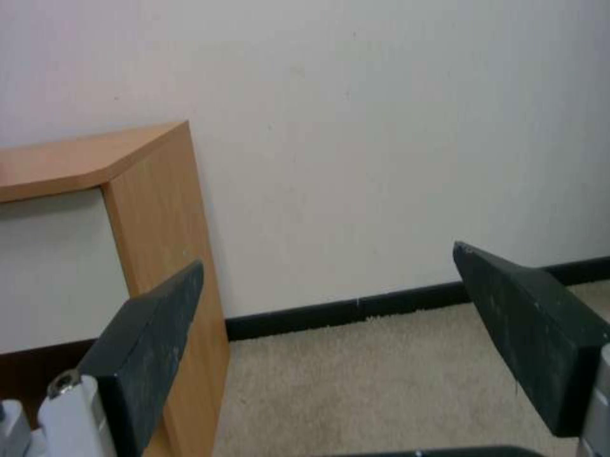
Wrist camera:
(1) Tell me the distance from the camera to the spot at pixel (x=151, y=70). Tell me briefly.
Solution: 65.2 cm.
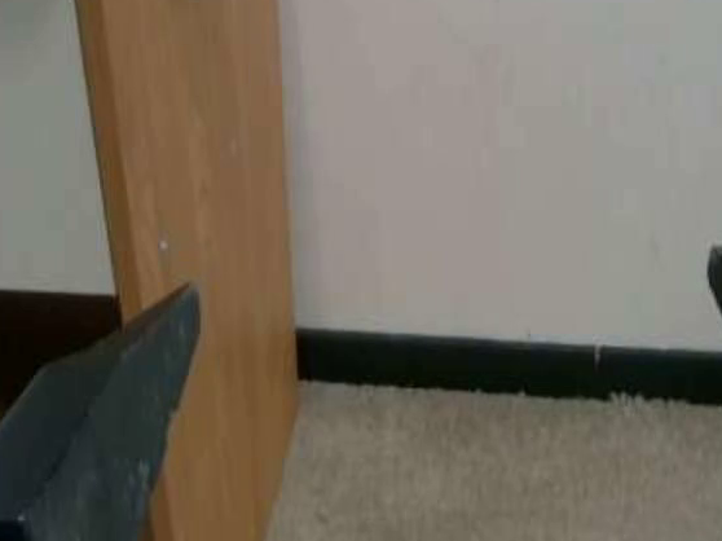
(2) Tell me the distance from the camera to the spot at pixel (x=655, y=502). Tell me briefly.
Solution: 64.3 cm.
